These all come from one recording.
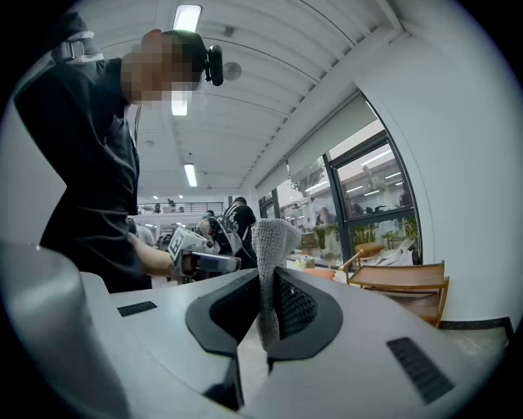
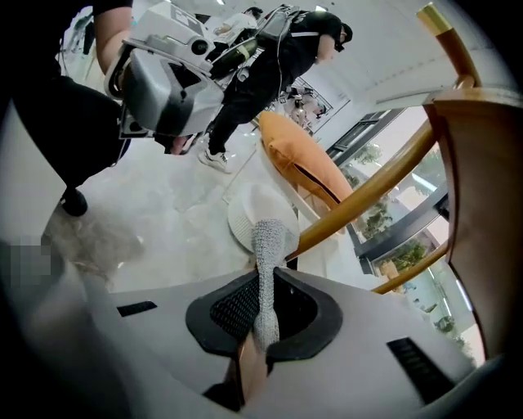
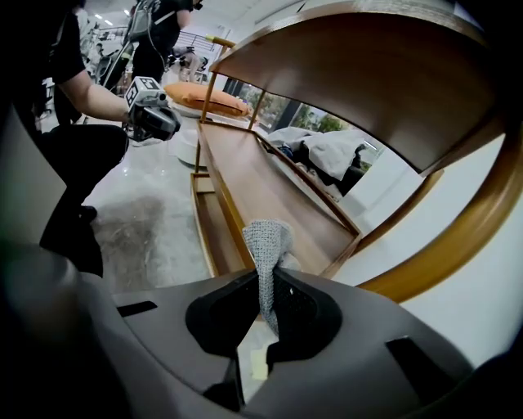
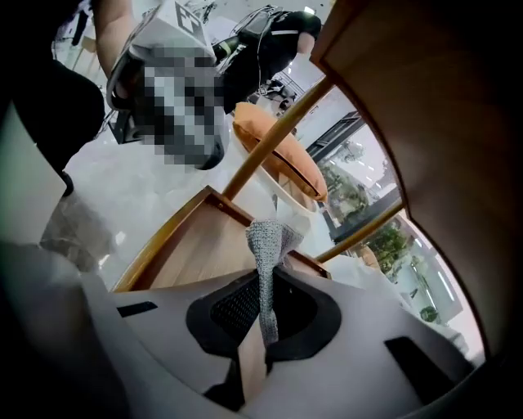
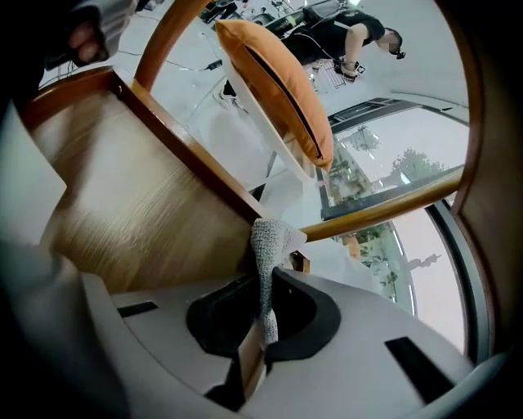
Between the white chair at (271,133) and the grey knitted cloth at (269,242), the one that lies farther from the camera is the white chair.
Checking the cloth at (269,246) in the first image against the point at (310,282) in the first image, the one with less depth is the point at (310,282) in the first image.
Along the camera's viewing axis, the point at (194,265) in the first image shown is 225 mm out.
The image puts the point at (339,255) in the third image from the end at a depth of 197 mm.
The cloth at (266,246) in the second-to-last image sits 101 mm from the camera.
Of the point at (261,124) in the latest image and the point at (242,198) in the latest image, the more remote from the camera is the point at (261,124) in the latest image.
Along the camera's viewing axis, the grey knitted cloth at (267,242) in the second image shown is 103 mm out.
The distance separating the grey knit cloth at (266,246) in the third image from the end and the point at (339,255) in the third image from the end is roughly 171 mm.
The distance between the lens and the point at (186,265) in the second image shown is 425 mm.
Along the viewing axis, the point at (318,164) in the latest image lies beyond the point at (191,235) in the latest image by 376 mm.
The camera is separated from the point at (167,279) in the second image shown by 345 mm.
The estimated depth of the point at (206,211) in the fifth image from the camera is 89 mm.
